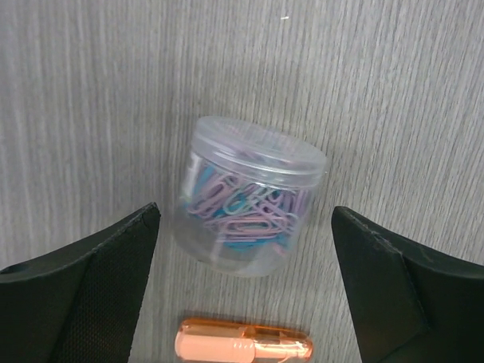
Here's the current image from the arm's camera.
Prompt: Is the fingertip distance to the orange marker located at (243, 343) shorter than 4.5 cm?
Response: No

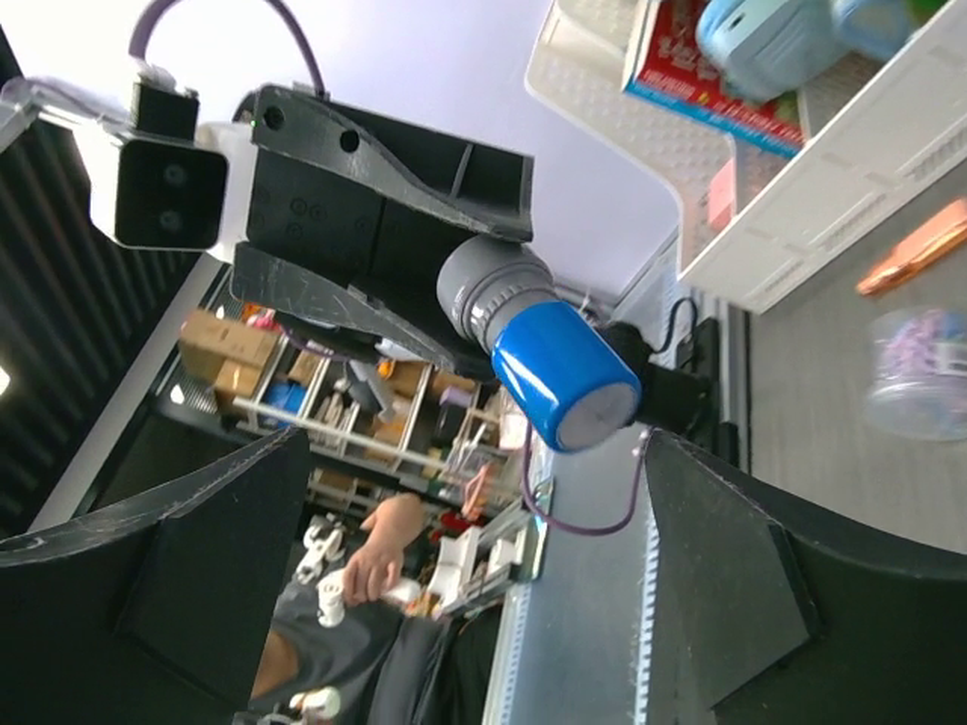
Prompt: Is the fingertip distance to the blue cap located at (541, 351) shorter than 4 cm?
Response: Yes

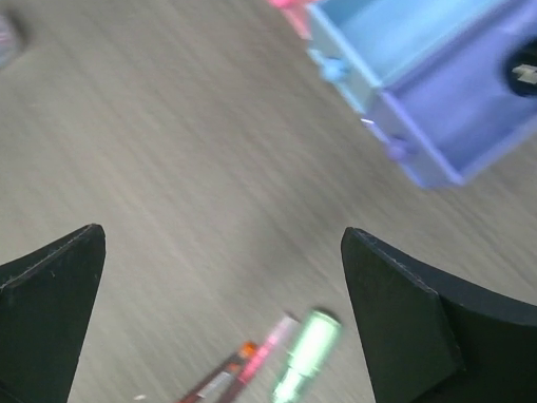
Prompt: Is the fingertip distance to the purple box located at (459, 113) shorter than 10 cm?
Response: No

